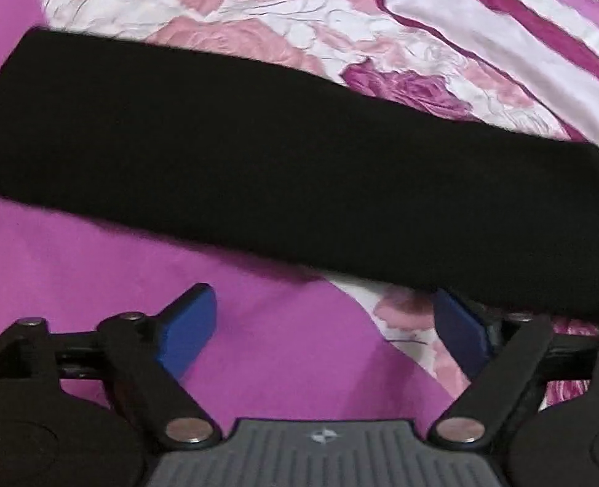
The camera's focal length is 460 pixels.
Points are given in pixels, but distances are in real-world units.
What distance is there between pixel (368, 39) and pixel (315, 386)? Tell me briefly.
From pixel (368, 39) to pixel (315, 386) it is 26.2 cm.

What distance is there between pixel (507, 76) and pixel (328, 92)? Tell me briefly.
From pixel (507, 76) to pixel (328, 92) it is 20.7 cm.

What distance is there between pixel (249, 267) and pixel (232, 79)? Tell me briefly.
From pixel (249, 267) to pixel (232, 79) it is 10.4 cm.

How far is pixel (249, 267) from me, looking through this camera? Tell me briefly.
The camera is separated from pixel (249, 267) by 17.6 cm.

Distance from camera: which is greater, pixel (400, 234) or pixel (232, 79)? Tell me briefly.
For pixel (400, 234) versus pixel (232, 79), the deeper object is pixel (232, 79).

